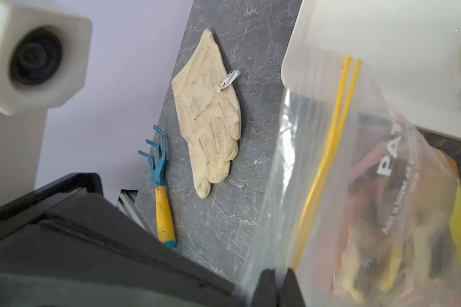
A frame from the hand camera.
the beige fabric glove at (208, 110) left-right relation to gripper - left
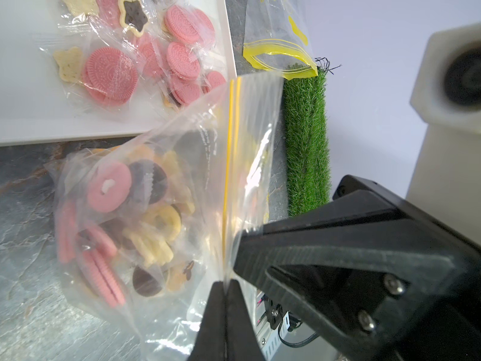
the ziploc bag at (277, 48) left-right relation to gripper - right
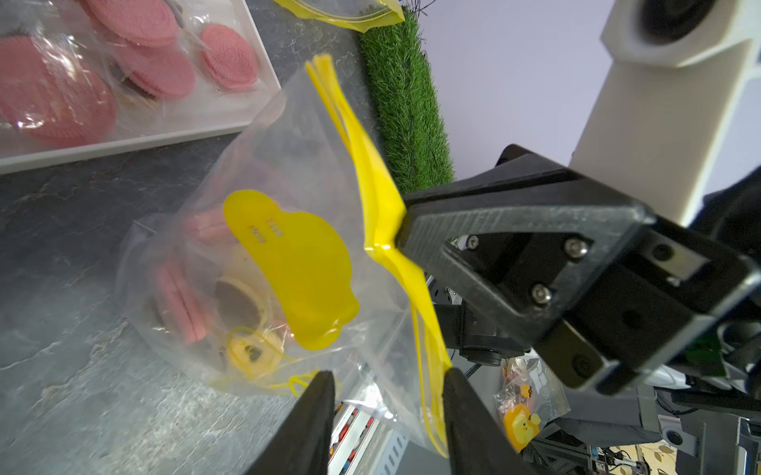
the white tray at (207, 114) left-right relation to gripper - left
